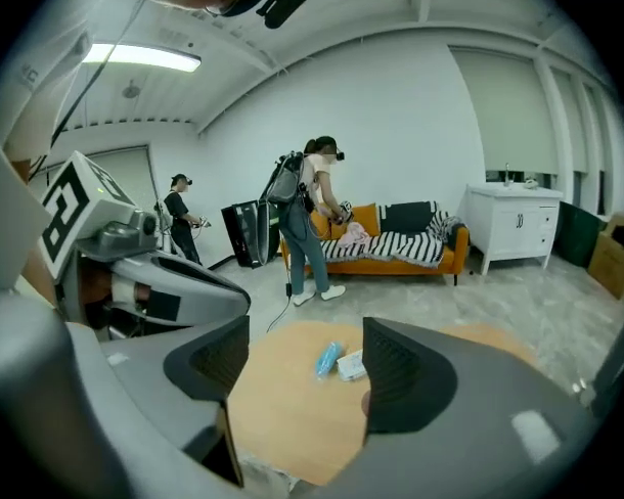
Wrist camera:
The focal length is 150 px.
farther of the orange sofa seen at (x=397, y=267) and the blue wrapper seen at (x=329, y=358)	the orange sofa
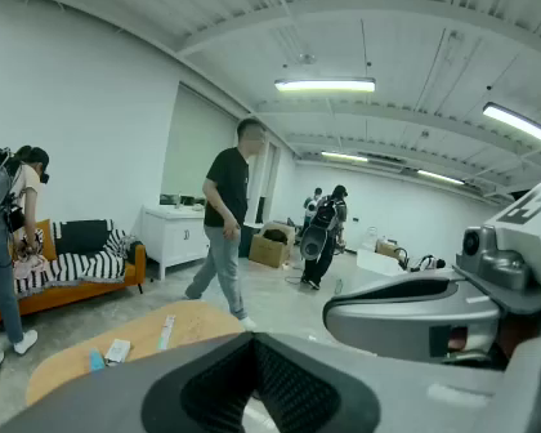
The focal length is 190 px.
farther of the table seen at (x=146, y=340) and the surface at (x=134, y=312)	the surface at (x=134, y=312)
